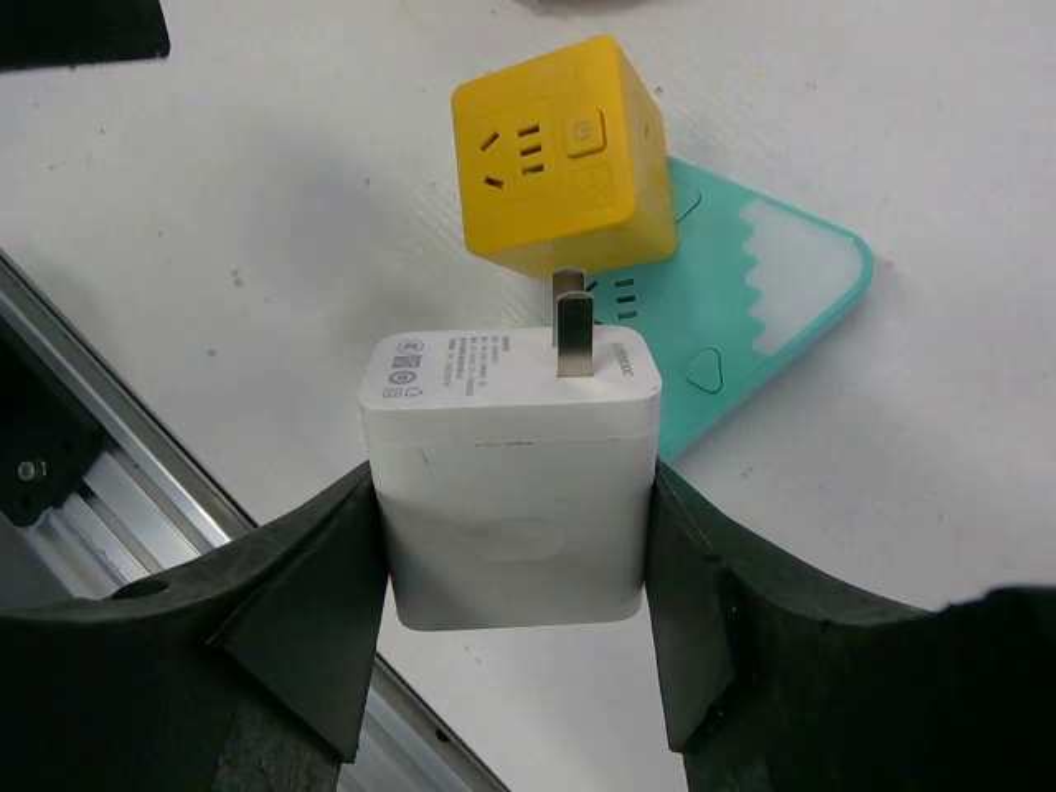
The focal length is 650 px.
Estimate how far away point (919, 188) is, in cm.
26.3
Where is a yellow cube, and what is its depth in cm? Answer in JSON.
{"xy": [558, 132], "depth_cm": 20.1}
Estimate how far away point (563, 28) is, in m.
0.29
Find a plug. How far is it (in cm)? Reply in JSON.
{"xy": [512, 438], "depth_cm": 11.4}
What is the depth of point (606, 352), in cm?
12.5
